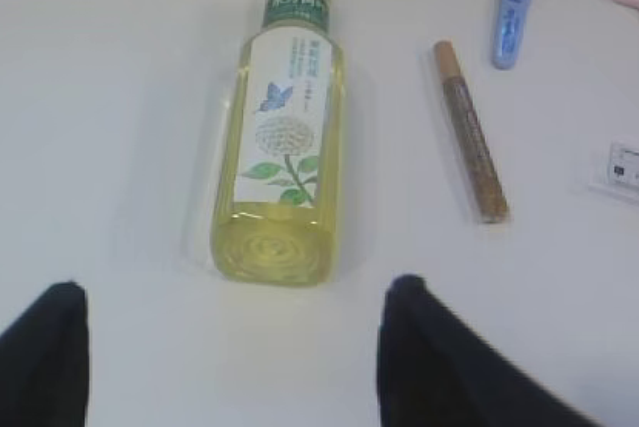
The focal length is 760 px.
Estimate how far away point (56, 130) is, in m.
0.449
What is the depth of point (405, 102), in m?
0.461
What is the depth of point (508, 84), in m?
0.471
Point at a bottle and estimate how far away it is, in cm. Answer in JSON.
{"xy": [274, 221], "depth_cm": 34.1}
